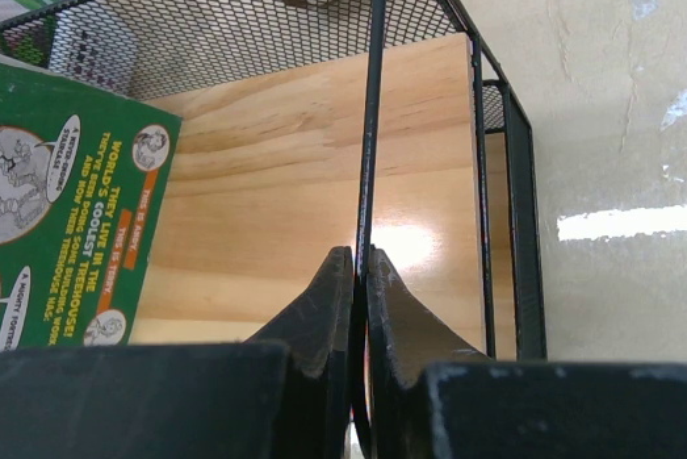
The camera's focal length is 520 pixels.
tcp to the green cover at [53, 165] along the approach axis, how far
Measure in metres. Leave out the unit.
0.054

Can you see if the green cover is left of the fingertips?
yes

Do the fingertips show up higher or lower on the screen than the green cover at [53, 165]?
lower

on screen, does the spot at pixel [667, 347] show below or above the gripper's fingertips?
below

